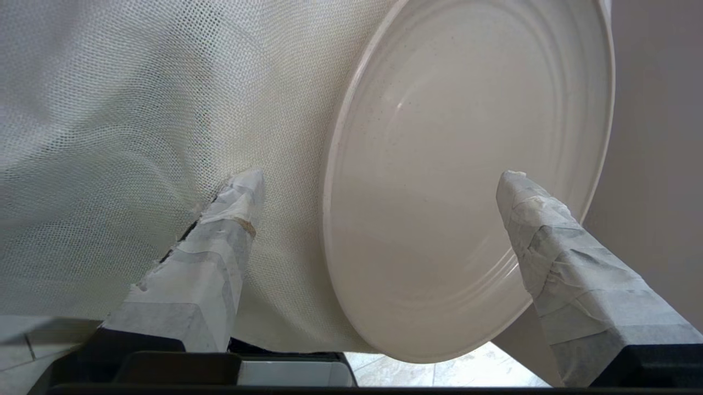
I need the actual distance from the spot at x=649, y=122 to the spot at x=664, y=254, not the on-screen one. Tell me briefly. The distance of the spot at x=649, y=122 from the spot at x=664, y=254 is about 9.0 cm.
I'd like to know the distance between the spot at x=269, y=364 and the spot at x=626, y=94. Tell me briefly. The straight-line distance between the spot at x=269, y=364 and the spot at x=626, y=94 is 47.2 cm.
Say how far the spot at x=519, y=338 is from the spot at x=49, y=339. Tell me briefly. Taking depth into account, the spot at x=519, y=338 and the spot at x=49, y=339 are 66.9 cm apart.
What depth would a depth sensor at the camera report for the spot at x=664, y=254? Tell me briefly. The camera sees the spot at x=664, y=254 at a depth of 21.4 cm.
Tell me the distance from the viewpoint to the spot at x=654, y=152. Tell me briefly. The spot at x=654, y=152 is at a depth of 23.2 cm.
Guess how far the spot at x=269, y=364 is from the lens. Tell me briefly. The range from the camera to the spot at x=269, y=364 is 46.8 cm.
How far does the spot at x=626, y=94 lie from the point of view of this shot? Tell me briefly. In camera coordinates, the spot at x=626, y=94 has a depth of 25.1 cm.
